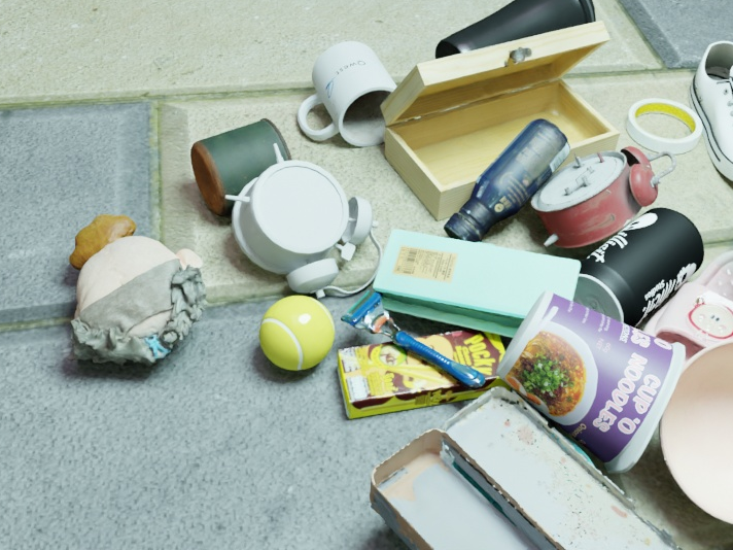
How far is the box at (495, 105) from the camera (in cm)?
108.0
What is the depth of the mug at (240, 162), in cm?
98.8
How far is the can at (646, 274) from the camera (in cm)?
93.5
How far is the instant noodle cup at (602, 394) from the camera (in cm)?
78.1
